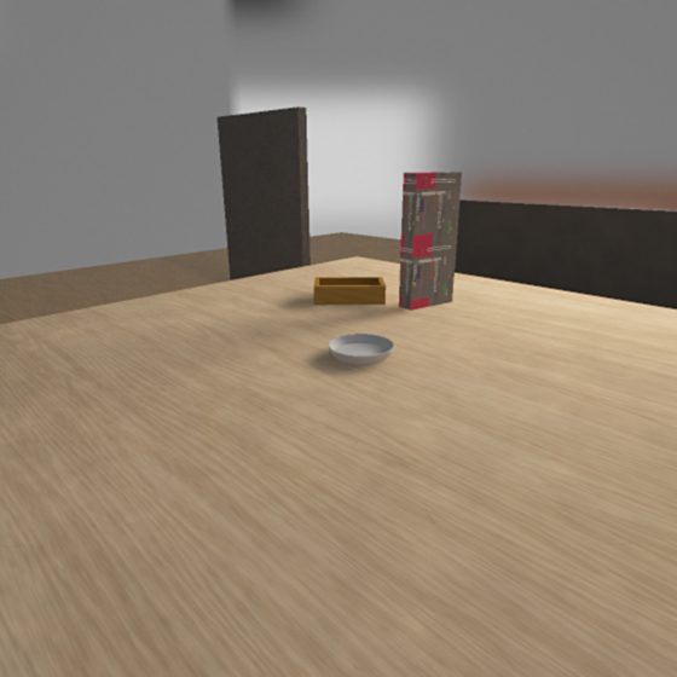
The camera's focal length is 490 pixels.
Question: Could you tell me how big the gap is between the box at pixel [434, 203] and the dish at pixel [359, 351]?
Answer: 6.7 in

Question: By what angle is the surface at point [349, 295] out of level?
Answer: 90°

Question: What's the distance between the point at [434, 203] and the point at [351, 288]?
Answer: 7.3 in

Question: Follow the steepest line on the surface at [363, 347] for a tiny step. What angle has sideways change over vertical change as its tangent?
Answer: 88°

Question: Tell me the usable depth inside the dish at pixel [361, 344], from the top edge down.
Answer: 0.4 in

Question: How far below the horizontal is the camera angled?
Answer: 20°

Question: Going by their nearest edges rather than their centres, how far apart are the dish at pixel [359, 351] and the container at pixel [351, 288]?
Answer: 7.4 in

